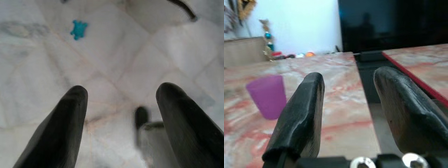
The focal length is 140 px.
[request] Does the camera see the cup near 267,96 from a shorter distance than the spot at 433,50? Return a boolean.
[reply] True
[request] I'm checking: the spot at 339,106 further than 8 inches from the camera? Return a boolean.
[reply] True
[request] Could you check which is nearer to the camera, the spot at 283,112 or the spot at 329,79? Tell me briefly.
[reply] the spot at 283,112
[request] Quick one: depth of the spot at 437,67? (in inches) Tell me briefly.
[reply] Its depth is about 19.3 inches.
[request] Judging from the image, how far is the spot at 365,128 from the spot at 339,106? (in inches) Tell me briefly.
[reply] My estimate is 3.4 inches.
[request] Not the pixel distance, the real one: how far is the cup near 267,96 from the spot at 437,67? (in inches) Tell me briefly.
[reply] 21.3 inches or so.
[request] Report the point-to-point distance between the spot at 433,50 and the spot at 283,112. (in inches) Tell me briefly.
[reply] Approximately 35.5 inches.
